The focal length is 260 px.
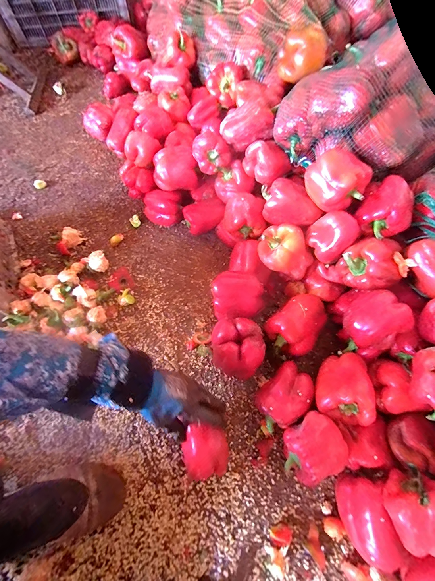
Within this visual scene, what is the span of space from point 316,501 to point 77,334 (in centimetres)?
55.2

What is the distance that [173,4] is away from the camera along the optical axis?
0.79 metres

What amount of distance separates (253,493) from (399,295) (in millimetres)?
465

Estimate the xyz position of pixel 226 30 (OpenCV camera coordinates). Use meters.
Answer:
(0.024, -0.716, 0.730)

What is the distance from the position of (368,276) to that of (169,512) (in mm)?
545

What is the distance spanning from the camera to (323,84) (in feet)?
1.57

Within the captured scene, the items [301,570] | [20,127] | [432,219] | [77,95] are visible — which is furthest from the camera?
[77,95]

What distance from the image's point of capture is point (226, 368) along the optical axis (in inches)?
19.43

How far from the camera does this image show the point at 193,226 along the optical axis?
2.163 feet

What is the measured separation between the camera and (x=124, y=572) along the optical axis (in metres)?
0.42

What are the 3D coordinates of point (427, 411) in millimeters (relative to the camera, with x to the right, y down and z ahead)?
(361, 207, 455)

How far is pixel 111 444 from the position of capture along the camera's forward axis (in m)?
0.49

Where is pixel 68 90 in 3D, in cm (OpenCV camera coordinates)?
(-56.4, -75.8, 100.2)

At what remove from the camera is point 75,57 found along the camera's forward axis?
1070 millimetres

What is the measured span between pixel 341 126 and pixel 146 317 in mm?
551

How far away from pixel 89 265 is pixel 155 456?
0.44 m

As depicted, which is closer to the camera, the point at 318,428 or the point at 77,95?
the point at 318,428

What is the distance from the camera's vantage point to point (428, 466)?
1.358 feet

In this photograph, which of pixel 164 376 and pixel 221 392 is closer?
pixel 164 376

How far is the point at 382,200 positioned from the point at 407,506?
490 mm

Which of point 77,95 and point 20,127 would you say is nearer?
point 20,127

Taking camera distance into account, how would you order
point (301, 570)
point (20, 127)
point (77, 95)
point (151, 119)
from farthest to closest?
1. point (77, 95)
2. point (20, 127)
3. point (151, 119)
4. point (301, 570)

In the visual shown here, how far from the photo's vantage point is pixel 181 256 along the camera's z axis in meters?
0.68
